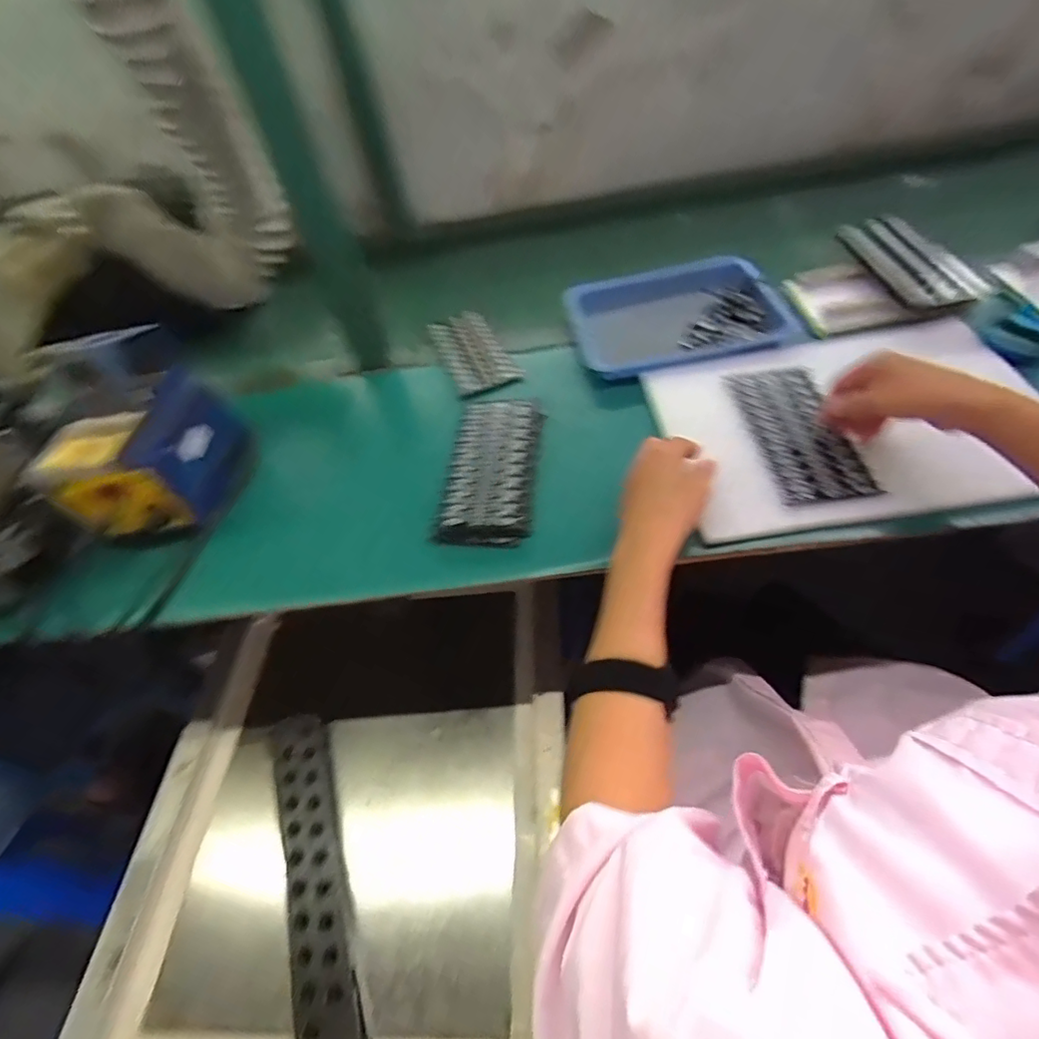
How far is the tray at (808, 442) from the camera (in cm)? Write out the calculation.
Edge pixels: (767, 370), (833, 503)
Physical size ≈ 13.2 cm
Size in pixels = √((833 − 767)² + (503 − 370)²) = 148 px
Focal length ≈ 560 px
Distance from the camera = focal length × physical size ÷ size in pixels = 560 × 13.2 ÷ 148 = 49.9 cm
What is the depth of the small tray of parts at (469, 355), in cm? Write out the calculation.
Edge pixels: (452, 316), (493, 390)
Physical size ≈ 10.0 cm
Size in pixels = √((493 − 452)² + (390 − 316)²) = 85 px
Distance from the camera = focal length × physical size ÷ size in pixels = 560 × 10.0 ÷ 85 = 65.9 cm
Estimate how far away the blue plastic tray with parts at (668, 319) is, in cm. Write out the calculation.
Edge pixels: (573, 339), (778, 294)
Physical size ≈ 23.3 cm
Size in pixels = √((778 − 573)² + (339 − 294)²) = 210 px
Distance from the camera = focal length × physical size ÷ size in pixels = 560 × 23.3 ÷ 210 = 62.1 cm
